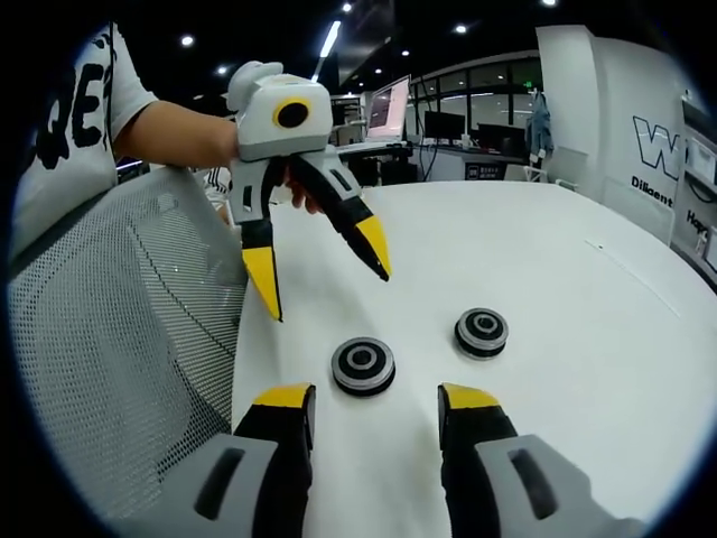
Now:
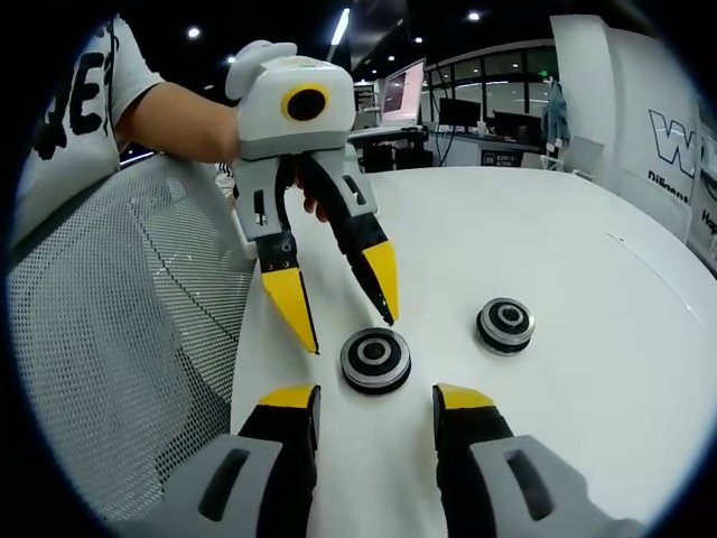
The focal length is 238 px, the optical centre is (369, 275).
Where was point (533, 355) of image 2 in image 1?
[510, 360]
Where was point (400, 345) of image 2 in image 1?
[385, 352]
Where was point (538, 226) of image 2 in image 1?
[517, 238]
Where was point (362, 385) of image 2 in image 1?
[351, 387]
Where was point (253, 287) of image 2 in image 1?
[245, 300]
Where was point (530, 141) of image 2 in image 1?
[514, 153]
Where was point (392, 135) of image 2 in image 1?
[377, 150]
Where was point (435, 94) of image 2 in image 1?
[420, 107]
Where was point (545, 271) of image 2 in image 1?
[522, 281]
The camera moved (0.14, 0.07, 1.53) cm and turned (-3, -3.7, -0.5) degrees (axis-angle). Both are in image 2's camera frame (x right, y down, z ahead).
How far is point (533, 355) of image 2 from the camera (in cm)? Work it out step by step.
Same point in image 1: (510, 360)
Lens distortion: too large to triangulate
Depth ≈ 13.4 cm
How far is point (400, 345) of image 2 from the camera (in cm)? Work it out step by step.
Same point in image 1: (385, 352)
Lens distortion: small
Without the rotation = (385, 352) rotated by (3, 3.7, 0.5) degrees = (400, 339)
Shift in y = 339 − 345 = -6 px, too small to triangulate
Depth ≈ 13.7 cm
